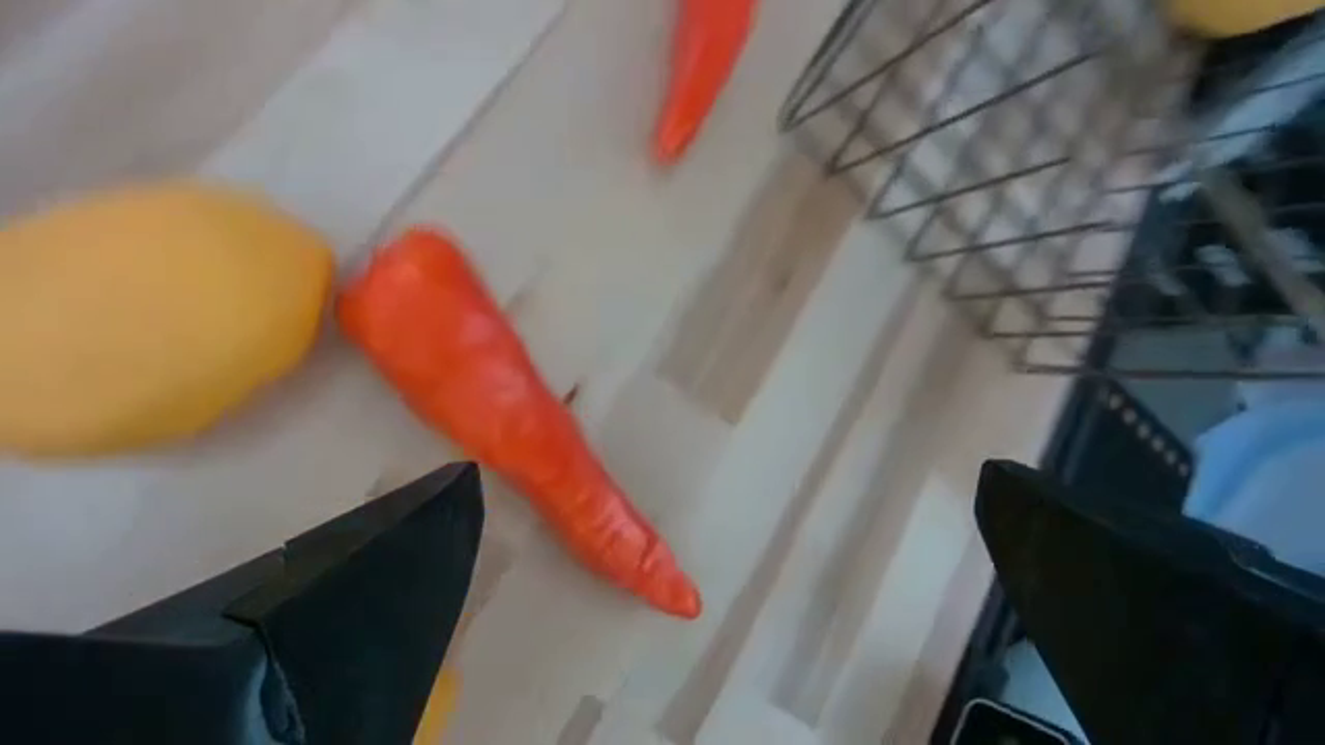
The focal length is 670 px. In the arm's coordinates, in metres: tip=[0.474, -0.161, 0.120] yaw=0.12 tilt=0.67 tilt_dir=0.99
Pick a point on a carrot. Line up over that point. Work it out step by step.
Carrot: pixel (508, 423)
Going straight down, the gripper lands at: (564, 488)
Gap right in the image ≈ -0.017 m
Gap up in the image ≈ 0.017 m
Image right, in the arm's axes = (cos(yaw), sin(yaw)) = (cos(0.12), sin(0.12)) = (0.993, 0.120)
Image up, in the arm's axes = (-sin(yaw), cos(yaw)) = (-0.120, 0.993)
Move = gap right · image right + gap up · image up = -0.017 · (0.993, 0.120) + 0.017 · (-0.120, 0.993) = (-0.019, 0.015) m
New position = tip + move = (0.474, -0.161) + (-0.019, 0.015) = (0.455, -0.146) m
Length of the move = √((-0.019)² + 0.015²) = 0.024 m
Lined up to begin with (within 0.02 m)? 0.024 ≥ 0.02, so no
